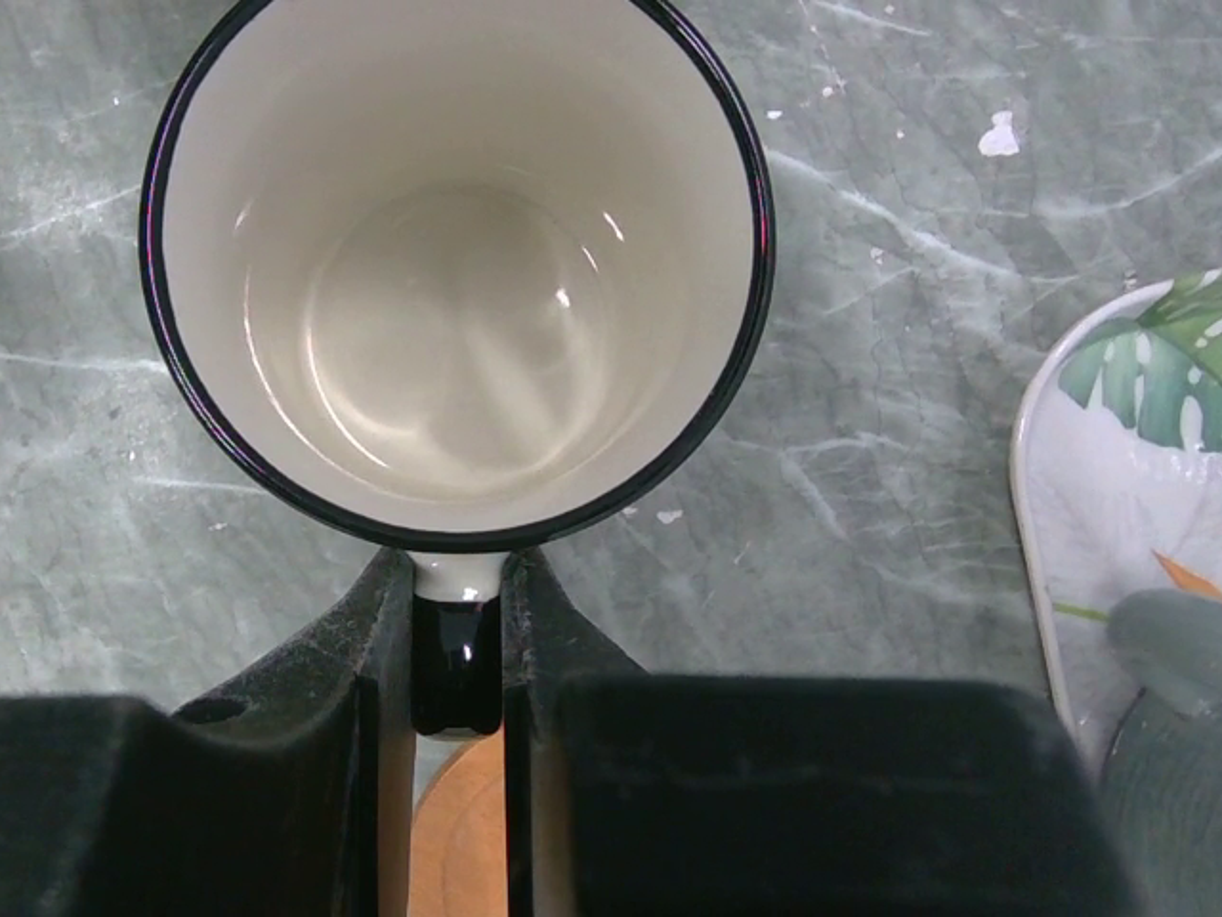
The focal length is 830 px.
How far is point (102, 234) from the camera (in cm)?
21.8
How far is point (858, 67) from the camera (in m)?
0.22
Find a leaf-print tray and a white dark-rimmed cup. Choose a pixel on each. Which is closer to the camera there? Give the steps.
Leaf-print tray: pixel (1152, 449), depth ≈ 22.0 cm
White dark-rimmed cup: pixel (455, 230), depth ≈ 18.7 cm
Comparison: 18.7 < 22.0
Answer: white dark-rimmed cup
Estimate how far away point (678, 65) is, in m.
0.12
